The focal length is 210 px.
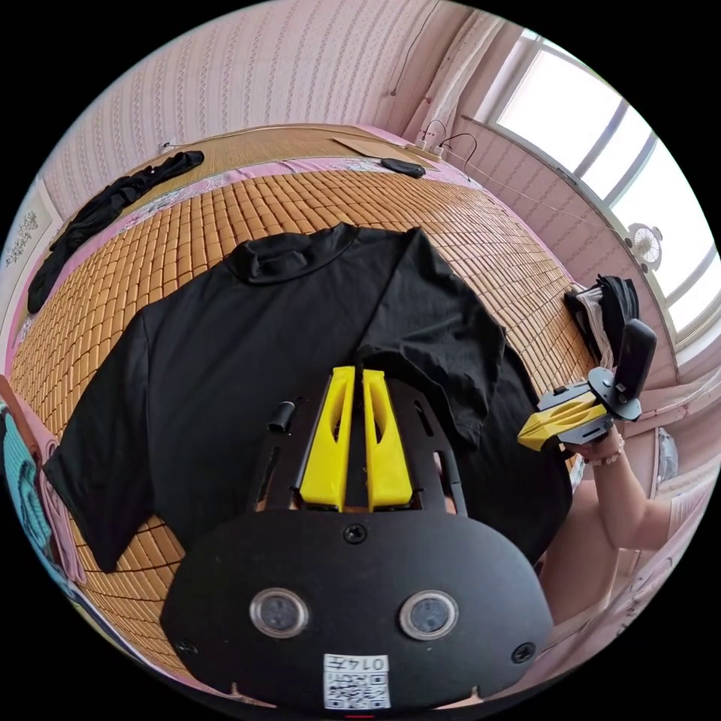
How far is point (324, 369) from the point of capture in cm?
20.8

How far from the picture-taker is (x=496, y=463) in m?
0.204

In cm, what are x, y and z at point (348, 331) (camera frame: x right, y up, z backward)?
(-1.7, 4.0, -23.1)

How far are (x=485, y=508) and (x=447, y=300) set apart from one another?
0.886 feet

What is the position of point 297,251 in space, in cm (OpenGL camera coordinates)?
(-8.7, 15.3, -24.6)

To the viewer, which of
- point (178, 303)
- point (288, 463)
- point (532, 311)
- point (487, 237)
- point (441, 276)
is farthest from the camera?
point (487, 237)

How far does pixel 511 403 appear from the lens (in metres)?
0.238

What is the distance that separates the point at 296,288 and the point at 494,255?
1.481ft

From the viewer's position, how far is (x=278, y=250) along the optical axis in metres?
0.237

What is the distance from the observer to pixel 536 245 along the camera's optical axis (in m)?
0.566

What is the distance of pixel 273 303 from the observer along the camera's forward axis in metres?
0.219

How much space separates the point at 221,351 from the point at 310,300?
0.374 feet

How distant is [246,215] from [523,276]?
0.606 metres

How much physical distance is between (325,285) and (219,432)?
197 mm

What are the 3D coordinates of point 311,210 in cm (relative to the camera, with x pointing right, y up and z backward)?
(-9.2, 27.6, -30.5)

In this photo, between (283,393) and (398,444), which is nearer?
(398,444)

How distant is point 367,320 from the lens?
0.242m

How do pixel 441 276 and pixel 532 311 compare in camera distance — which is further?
pixel 532 311

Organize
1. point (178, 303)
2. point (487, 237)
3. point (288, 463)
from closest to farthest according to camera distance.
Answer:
point (288, 463)
point (178, 303)
point (487, 237)

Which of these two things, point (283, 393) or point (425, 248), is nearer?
point (283, 393)

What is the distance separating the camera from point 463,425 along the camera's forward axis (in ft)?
0.681

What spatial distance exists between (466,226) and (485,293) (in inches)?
9.52

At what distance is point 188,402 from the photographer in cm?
15.6
